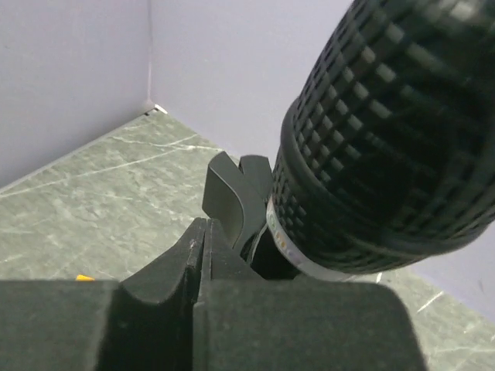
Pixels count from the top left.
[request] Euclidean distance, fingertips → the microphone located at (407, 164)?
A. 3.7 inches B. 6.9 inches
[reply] A. 3.7 inches
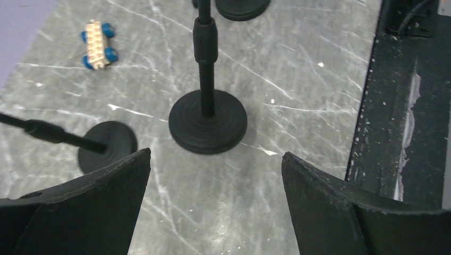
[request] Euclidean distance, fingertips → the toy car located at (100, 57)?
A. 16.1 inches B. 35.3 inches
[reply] A. 16.1 inches
